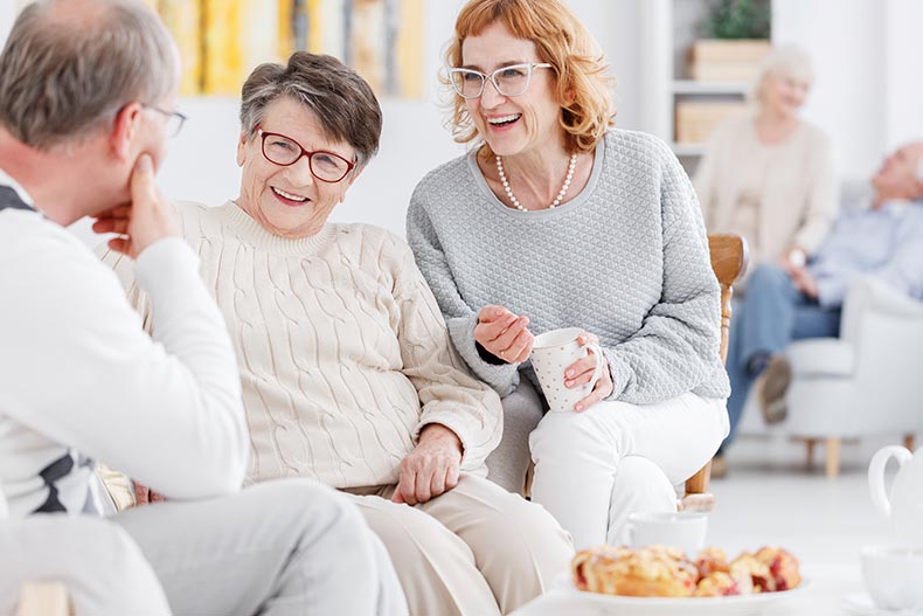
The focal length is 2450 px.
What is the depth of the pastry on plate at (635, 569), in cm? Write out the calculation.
Edges: (572, 572), (697, 572)
Actual size ≈ 12.9 cm
Apparent size = 697 - 572 = 125 px
Depth = focal length × actual size / apparent size = 2450 × 12.9 / 125 = 252.8 cm
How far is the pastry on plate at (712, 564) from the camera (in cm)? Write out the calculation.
Edges: (695, 562), (729, 562)
Actual size ≈ 3.5 cm
Apparent size = 729 - 695 = 34 px
Depth = focal length × actual size / apparent size = 2450 × 3.5 / 34 = 252.2 cm
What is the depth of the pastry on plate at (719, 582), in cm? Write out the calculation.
Edges: (694, 593), (739, 590)
Actual size ≈ 4.6 cm
Apparent size = √((739 - 694)² + (593 - 590)²) = 45 px
Depth = focal length × actual size / apparent size = 2450 × 4.6 / 45 = 250.4 cm
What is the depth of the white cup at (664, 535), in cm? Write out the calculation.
Edges: (628, 531), (706, 536)
Actual size ≈ 8.4 cm
Apparent size = √((706 - 628)² + (536 - 531)²) = 78 px
Depth = focal length × actual size / apparent size = 2450 × 8.4 / 78 = 263.8 cm
